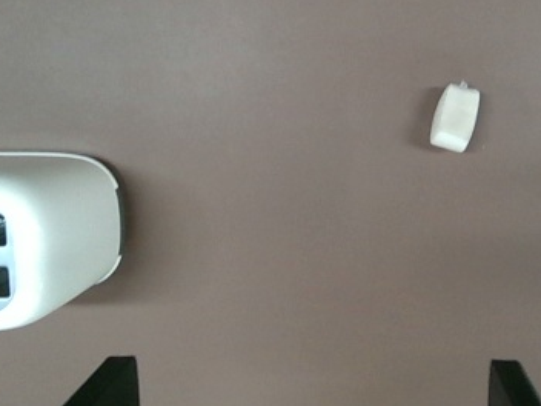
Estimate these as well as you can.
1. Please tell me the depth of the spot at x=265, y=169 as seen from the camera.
Roughly 0.619 m.
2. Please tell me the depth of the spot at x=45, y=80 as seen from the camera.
Roughly 0.635 m.
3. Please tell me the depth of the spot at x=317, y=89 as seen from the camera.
Roughly 0.597 m.
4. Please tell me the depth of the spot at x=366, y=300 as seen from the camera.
Roughly 0.627 m.
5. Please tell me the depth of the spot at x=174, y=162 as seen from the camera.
Roughly 0.631 m.
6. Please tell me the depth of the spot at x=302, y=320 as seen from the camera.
Roughly 0.640 m.
